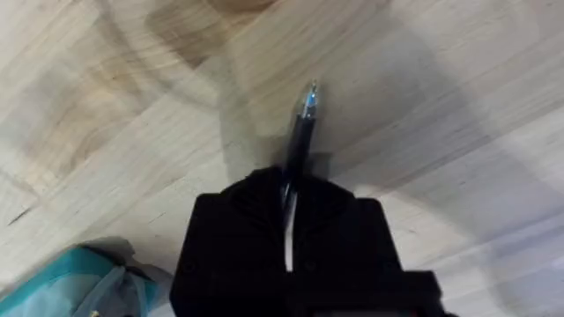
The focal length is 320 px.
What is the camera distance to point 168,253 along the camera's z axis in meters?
0.252

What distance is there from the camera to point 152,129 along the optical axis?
18.6 cm

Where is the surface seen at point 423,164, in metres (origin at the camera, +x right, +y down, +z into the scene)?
(0.085, 0.006, 0.198)

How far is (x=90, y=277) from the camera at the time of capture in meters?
0.224

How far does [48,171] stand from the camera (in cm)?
20.6

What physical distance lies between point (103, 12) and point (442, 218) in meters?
0.237

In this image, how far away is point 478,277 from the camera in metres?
0.264

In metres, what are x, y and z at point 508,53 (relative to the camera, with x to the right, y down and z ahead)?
(0.109, -0.049, 0.157)

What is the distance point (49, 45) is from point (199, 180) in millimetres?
105

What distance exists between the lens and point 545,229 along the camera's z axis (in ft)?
0.755

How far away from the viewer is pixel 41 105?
17.8 centimetres

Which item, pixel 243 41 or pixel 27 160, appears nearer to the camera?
pixel 243 41

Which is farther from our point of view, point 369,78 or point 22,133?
point 22,133

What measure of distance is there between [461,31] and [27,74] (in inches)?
8.61

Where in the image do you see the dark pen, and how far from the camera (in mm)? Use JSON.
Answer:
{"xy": [301, 136], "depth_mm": 184}

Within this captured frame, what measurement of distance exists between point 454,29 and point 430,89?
0.100 feet

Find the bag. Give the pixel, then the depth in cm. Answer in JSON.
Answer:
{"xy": [75, 281], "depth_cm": 22.1}

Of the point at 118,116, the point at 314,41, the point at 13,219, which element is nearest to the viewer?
the point at 314,41

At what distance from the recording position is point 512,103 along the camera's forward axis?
173mm
